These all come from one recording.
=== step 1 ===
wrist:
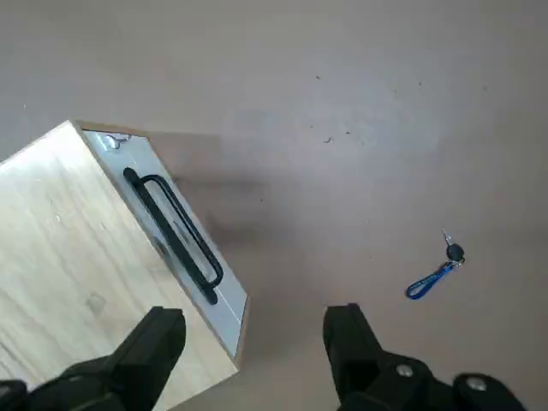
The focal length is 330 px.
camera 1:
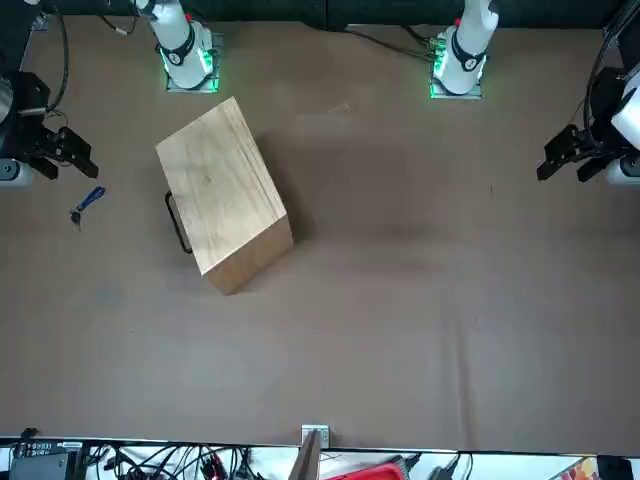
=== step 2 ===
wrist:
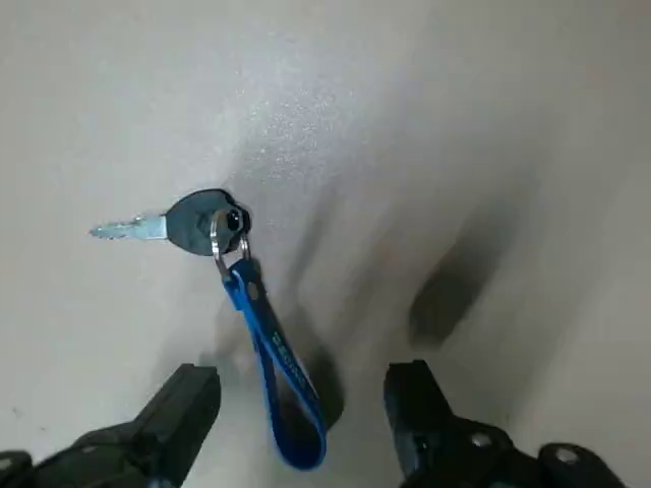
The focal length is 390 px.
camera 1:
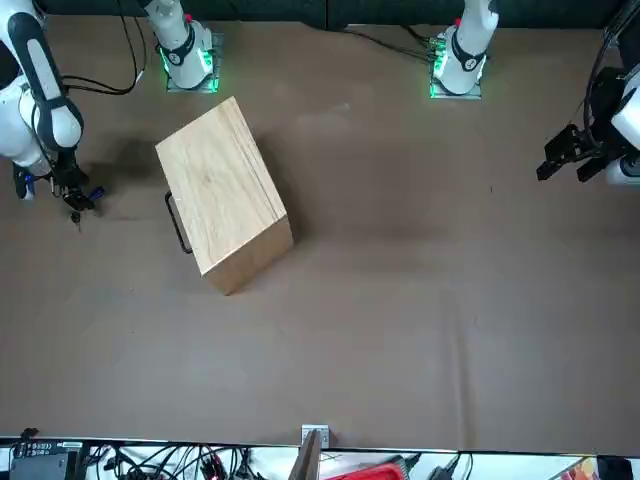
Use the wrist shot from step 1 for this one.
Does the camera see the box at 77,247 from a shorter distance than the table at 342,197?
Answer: Yes.
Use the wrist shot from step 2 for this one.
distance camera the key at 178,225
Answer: The depth of the key at 178,225 is 0.165 m.
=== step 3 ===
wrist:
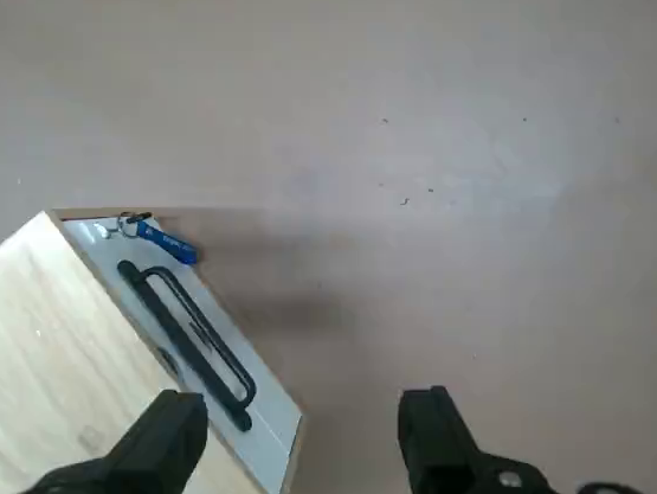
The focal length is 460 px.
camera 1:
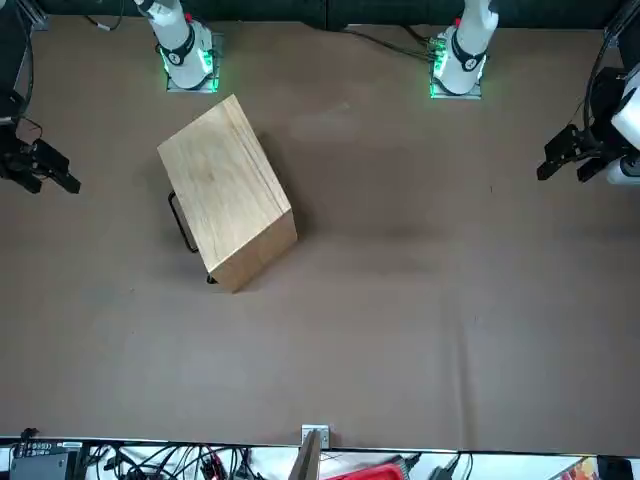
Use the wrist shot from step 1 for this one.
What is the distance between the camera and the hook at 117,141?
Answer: Measured from the camera, the hook at 117,141 is 0.427 m away.
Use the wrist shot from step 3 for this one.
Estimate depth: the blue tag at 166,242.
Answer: The depth of the blue tag at 166,242 is 0.517 m.
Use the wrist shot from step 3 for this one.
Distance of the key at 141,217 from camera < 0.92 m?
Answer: Yes.
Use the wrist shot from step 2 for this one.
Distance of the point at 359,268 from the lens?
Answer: Along the camera's viewing axis, the point at 359,268 is 0.174 m out.
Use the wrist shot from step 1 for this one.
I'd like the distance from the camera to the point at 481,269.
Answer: From the look of it, the point at 481,269 is 0.594 m from the camera.
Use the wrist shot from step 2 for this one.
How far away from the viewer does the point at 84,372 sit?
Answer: The range from the camera to the point at 84,372 is 0.177 m.
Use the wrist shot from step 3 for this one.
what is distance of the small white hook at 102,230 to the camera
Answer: From the look of it, the small white hook at 102,230 is 0.438 m from the camera.
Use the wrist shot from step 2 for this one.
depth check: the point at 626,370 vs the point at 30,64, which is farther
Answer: Of the two, the point at 626,370 and the point at 30,64, the farther is the point at 626,370.
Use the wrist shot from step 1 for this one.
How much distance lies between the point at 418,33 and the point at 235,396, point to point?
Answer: Measured point to point, the point at 418,33 and the point at 235,396 are 0.724 m apart.
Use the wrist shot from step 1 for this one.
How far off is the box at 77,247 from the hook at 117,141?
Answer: The vector from the hook at 117,141 to the box at 77,247 has a length of 0.145 m.
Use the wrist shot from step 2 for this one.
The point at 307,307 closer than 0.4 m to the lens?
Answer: Yes.
